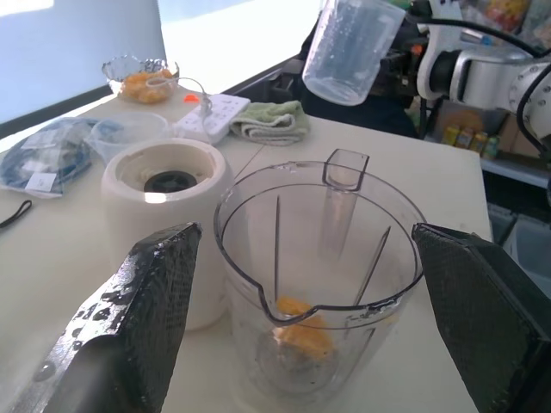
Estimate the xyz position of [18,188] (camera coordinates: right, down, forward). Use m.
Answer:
(-0.363, -0.025, 0.482)

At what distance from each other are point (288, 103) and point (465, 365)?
2.147ft

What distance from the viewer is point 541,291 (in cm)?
6.3

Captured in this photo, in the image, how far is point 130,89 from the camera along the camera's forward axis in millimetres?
721

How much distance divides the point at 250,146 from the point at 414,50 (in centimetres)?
34.2

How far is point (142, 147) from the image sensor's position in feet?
1.02

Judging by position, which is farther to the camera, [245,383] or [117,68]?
[117,68]

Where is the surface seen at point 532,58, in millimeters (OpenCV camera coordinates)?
(240, -135, 305)

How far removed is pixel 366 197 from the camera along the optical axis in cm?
25.0

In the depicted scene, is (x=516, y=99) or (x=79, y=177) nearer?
(x=516, y=99)

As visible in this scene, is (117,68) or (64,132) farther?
(117,68)

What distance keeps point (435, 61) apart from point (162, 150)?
0.952 feet

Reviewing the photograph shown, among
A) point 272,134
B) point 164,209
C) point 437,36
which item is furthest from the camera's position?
point 272,134

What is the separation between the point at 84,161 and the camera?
1.776 ft

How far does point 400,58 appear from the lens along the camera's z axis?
0.35 metres

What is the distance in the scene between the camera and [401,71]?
14.16 inches

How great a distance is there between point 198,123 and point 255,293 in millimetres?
516

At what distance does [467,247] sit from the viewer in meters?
0.07

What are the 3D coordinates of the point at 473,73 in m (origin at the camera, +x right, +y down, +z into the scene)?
(0.199, -0.130, 0.327)

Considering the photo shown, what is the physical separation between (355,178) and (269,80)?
2.954 ft

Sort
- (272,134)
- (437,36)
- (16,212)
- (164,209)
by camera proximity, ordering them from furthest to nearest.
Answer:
1. (272,134)
2. (16,212)
3. (437,36)
4. (164,209)

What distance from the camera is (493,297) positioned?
0.211 ft

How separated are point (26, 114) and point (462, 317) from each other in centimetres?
89.0
